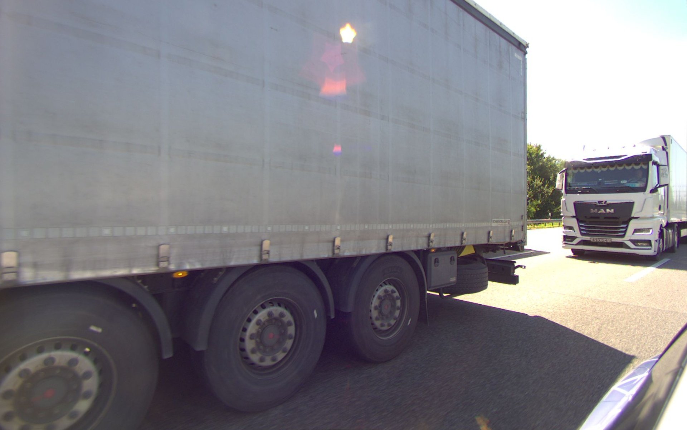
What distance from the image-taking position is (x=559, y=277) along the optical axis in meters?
7.96

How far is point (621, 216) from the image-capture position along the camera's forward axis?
1095 centimetres

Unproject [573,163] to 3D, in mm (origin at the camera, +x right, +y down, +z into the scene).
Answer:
(7996, -1546, 12117)

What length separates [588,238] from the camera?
38.6 ft

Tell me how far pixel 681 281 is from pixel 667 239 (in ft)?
16.6

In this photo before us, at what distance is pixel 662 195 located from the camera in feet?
35.2

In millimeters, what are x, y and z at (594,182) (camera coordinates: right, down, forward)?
(8371, -910, 11656)

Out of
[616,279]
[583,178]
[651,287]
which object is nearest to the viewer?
[651,287]

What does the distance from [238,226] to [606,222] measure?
12798mm

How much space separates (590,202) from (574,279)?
529cm

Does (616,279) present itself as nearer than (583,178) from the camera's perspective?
Yes

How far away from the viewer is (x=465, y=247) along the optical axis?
5.35 metres

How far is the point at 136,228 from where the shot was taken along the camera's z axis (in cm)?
187

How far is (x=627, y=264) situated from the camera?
32.3 feet

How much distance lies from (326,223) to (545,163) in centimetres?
5475

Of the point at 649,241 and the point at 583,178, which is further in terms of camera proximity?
the point at 583,178

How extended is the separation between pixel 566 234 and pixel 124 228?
13.8 meters

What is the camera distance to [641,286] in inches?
275

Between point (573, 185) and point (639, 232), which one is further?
point (573, 185)

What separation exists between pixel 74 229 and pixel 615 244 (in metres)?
13.7

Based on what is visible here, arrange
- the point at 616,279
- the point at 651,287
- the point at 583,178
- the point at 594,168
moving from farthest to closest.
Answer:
the point at 583,178, the point at 594,168, the point at 616,279, the point at 651,287

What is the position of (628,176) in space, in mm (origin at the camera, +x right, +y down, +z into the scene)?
(10196, -1181, 12496)

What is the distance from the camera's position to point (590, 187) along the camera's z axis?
11.6 metres
